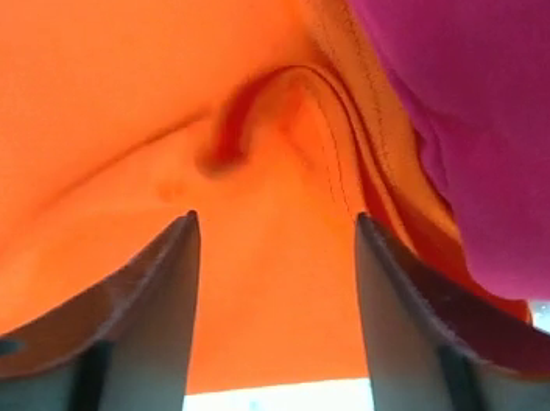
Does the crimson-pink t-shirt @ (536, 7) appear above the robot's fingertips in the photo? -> Yep
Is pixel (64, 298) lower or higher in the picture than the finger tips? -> Lower
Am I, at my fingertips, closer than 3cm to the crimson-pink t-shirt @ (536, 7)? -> Nope
